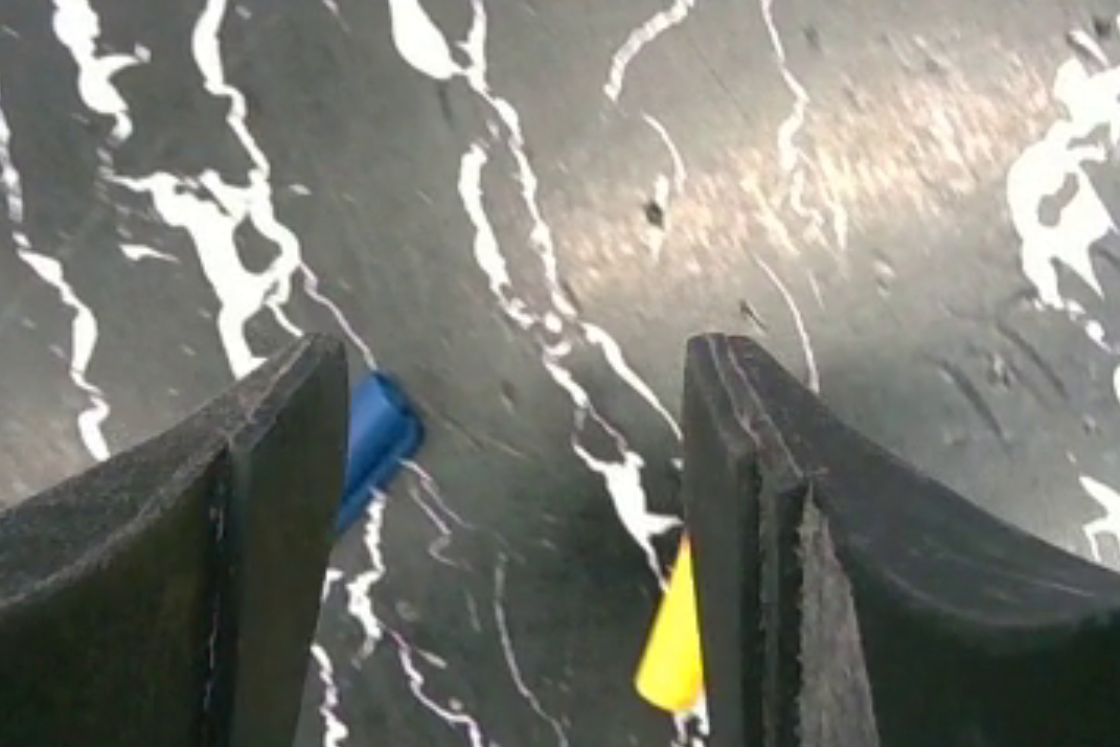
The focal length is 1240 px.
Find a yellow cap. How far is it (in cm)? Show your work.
Location: (669, 644)
Endpoints: (669, 572), (669, 714)
Apparent size = 714 − 572 = 142 px
Real size ≈ 2.4 cm
Depth = focal length × real size / apparent size = 1240 × 2.4 / 142 = 21.0 cm
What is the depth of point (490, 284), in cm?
23.6
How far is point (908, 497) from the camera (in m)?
0.09
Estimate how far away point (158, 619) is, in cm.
7.8
